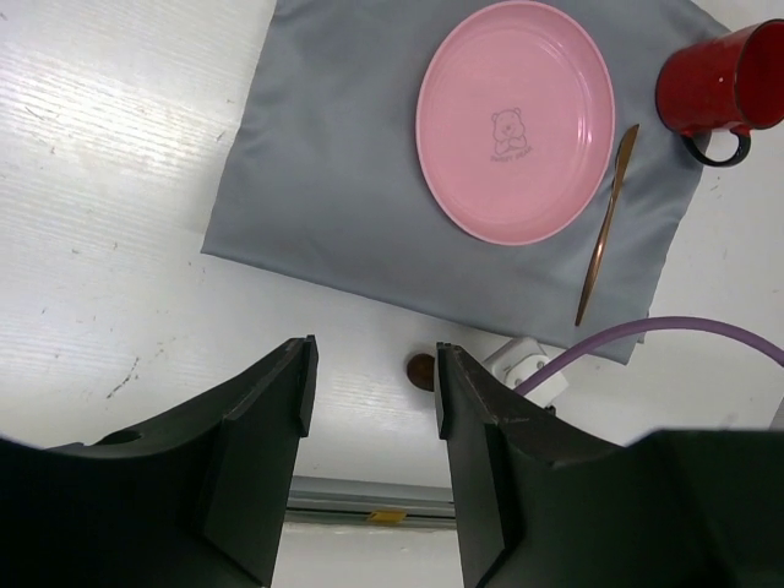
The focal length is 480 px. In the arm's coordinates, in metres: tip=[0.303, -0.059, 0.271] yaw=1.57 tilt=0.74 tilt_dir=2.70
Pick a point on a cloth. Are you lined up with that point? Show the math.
Cloth: at (325, 202)
Where the gripper would land if it went straight down: (270, 254)
Error right in the image ≈ 0.046 m
Error up in the image ≈ 0.039 m
Image right, in the arm's axes = (cos(yaw), sin(yaw)) = (cos(1.57), sin(1.57)) = (0.001, 1.000)
Image up, in the arm's axes = (-sin(yaw), cos(yaw)) = (-1.000, 0.001)
Move = error right × image right + error up × image up = 0.046 × (0.001, 1.000) + 0.039 × (-1.000, 0.001) = (-0.039, 0.046) m
Target = tip + move = (0.303, -0.059) + (-0.039, 0.046) = (0.264, -0.013) m
Length of the move = √((-0.039)² + 0.046²) = 0.060 m
Lined up (within 0.02 m)? 0.060 ≥ 0.02, so no
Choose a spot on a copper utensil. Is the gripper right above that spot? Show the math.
Copper utensil: at (627, 143)
Where the gripper would land if it went straight down: (270, 254)
Error right in the image ≈ 0.353 m
Error up in the image ≈ 0.095 m
Image right, in the arm's axes = (cos(yaw), sin(yaw)) = (cos(1.57), sin(1.57)) = (0.001, 1.000)
Image up, in the arm's axes = (-sin(yaw), cos(yaw)) = (-1.000, 0.001)
Move = error right × image right + error up × image up = 0.353 × (0.001, 1.000) + 0.095 × (-1.000, 0.001) = (-0.095, 0.353) m
Target = tip + move = (0.303, -0.059) + (-0.095, 0.353) = (0.208, 0.294) m
Length of the move = √((-0.095)² + 0.353²) = 0.366 m
Lined up (within 0.02 m)? 0.366 ≥ 0.02, so no
